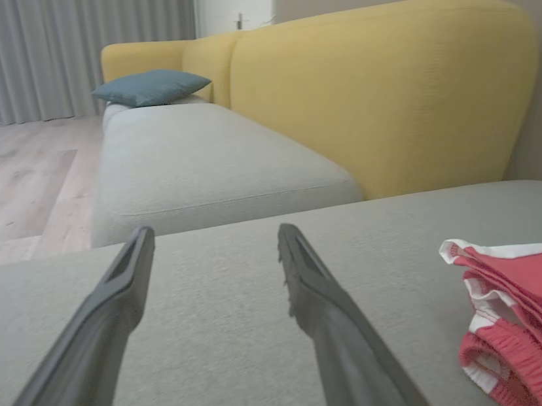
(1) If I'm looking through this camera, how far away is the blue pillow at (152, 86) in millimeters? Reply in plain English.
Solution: The depth at the blue pillow at (152, 86) is 1515 millimetres.
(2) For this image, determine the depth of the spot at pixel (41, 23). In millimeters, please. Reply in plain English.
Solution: From the lens, the spot at pixel (41, 23) is about 2687 millimetres away.
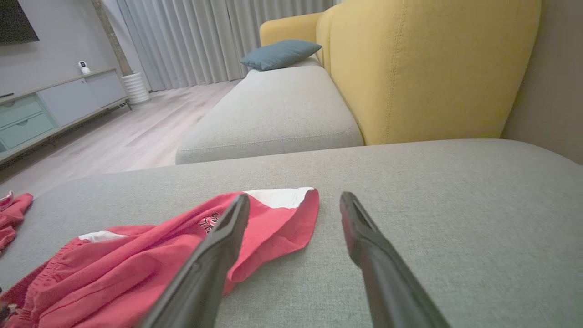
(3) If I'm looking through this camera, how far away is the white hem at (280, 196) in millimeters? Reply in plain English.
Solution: The depth at the white hem at (280, 196) is 280 millimetres.
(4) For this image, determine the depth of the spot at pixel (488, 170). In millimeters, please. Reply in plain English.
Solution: From the lens, the spot at pixel (488, 170) is about 321 millimetres away.
